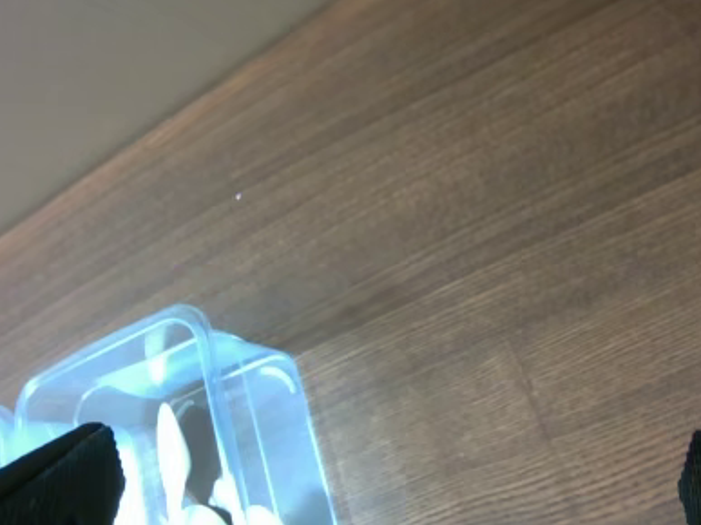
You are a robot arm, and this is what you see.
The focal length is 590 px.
Q: Which is the closer of the two, pixel (301, 225) or pixel (96, 245)?
A: pixel (301, 225)
Q: Could you estimate how much farther pixel (363, 212) is from the camera than pixel (533, 408)? Report lengths in mm.
A: 77
Q: Depth of pixel (122, 93) from the viewer? Report lengths in mm.
A: 454
Q: From where this photo was taken, how far away is pixel (120, 129)? Report lengths in mm.
A: 486
Q: How far is pixel (596, 147) from me, looking through this camera? Report lengths in mm.
A: 322
